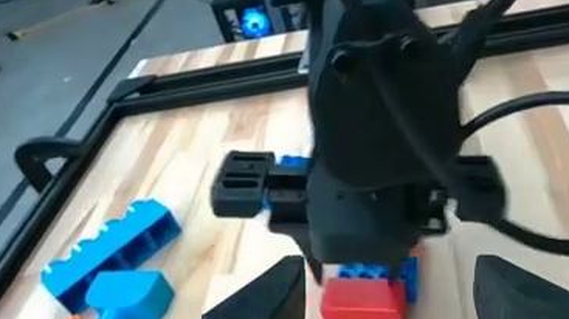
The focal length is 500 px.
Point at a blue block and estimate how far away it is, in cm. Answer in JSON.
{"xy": [132, 236], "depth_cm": 48.3}
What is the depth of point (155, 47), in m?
3.15
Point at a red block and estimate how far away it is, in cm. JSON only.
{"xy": [363, 304], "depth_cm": 37.1}
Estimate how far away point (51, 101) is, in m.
2.90
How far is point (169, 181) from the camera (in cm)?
59.2
